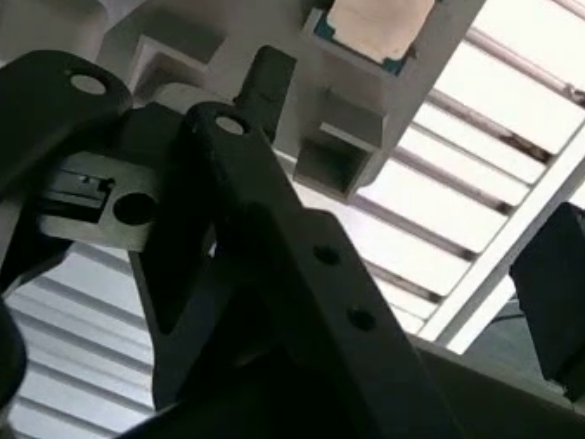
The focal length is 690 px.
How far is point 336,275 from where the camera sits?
8.6cm

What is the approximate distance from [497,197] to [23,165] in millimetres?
344

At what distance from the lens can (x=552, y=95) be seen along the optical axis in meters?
0.355

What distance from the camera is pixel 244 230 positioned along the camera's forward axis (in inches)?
3.75

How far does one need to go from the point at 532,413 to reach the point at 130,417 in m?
0.489

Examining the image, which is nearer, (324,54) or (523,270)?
(523,270)

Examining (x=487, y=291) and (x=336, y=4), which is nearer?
(x=336, y=4)

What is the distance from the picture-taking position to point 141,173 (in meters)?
0.110

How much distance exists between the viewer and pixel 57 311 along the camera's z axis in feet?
1.598

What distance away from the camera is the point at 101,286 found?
46.9 cm

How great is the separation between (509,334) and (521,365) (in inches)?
4.06

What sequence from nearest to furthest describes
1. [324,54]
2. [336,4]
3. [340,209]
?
[336,4] < [324,54] < [340,209]

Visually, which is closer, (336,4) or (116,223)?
(116,223)

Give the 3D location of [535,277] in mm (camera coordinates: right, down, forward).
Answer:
(52, 13, 143)

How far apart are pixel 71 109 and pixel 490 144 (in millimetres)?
312

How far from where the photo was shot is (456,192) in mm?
396

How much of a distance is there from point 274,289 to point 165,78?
0.980 ft

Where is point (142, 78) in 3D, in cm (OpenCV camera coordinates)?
(-7.3, -7.0, 34.7)

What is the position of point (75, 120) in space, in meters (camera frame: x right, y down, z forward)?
(-0.030, -0.014, 0.099)

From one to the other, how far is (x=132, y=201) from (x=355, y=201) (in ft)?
0.985

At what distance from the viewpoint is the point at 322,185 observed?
35.7 cm

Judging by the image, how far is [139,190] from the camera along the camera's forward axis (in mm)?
112

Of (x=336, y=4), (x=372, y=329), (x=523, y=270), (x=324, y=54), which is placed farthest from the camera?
(x=324, y=54)
